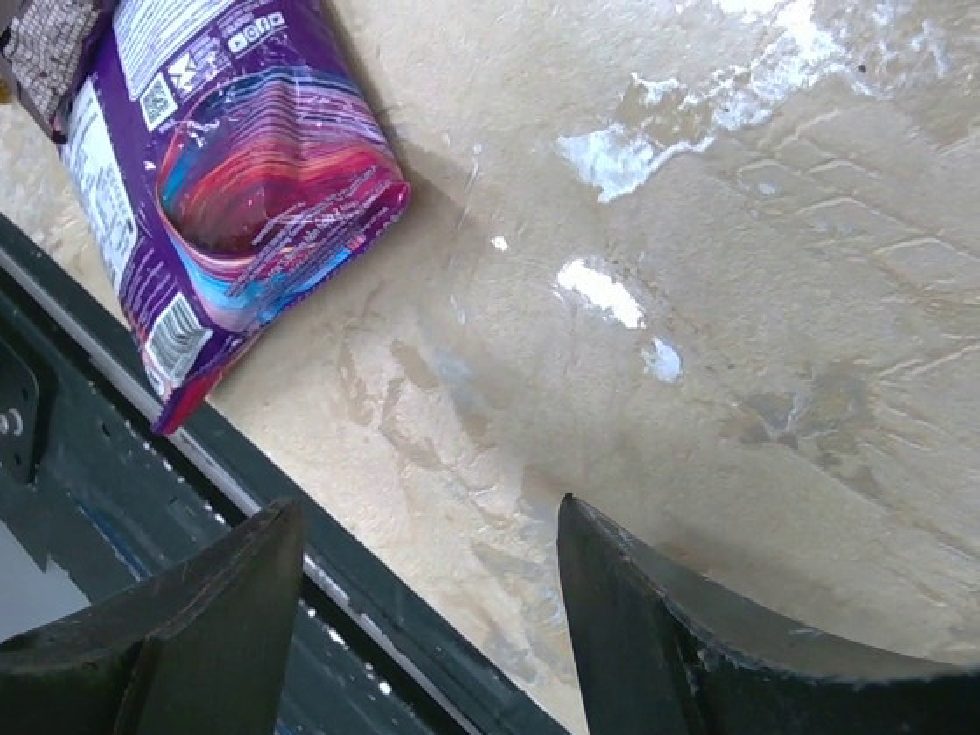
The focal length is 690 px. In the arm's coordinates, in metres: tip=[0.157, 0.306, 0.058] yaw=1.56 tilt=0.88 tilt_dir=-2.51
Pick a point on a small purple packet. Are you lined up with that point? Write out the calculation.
Small purple packet: pixel (228, 175)
Where the gripper would land if lowered straight down: (532, 465)
Gap right in the image ≈ -0.072 m
Gap up in the image ≈ 0.077 m
Image right, in the arm's axes = (cos(yaw), sin(yaw)) = (cos(1.56), sin(1.56)) = (0.011, 1.000)
Image up, in the arm's axes = (-sin(yaw), cos(yaw)) = (-1.000, 0.011)
Move = gap right × image right + gap up × image up = -0.072 × (0.011, 1.000) + 0.077 × (-1.000, 0.011) = (-0.078, -0.071) m
Goal = tip + move = (0.157, 0.306) + (-0.078, -0.071) = (0.079, 0.235) m
Length of the move = √((-0.078)² + (-0.071)²) = 0.105 m
Lined up (within 0.02 m)? 0.105 ≥ 0.02, so no
